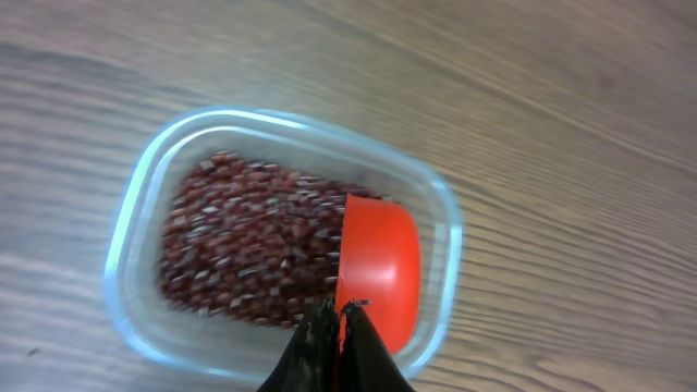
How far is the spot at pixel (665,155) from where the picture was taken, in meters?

0.347 m

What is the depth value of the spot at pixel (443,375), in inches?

10.0 in

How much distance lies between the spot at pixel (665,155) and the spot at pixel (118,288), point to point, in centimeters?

46.3 cm

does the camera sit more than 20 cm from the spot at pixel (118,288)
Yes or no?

No

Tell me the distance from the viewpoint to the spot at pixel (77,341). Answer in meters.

0.192 m

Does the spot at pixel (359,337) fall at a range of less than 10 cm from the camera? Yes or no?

Yes

